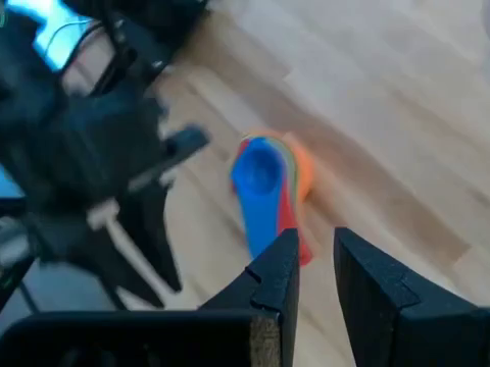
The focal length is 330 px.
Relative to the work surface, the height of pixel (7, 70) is 27 cm.
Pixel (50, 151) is 25 cm above the work surface.
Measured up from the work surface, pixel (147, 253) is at 19 cm.
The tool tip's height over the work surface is 26 cm.
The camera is 37 cm above the work surface.
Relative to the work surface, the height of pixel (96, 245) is 23 cm.
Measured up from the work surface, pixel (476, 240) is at 0 cm.
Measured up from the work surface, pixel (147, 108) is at 24 cm.
